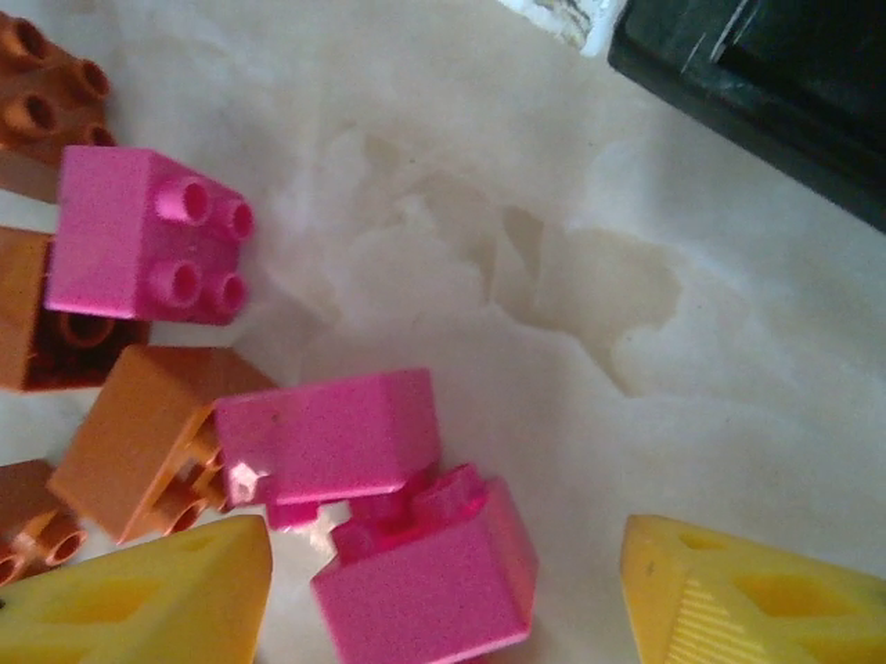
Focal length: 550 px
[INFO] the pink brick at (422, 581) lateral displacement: left 0.004 meters
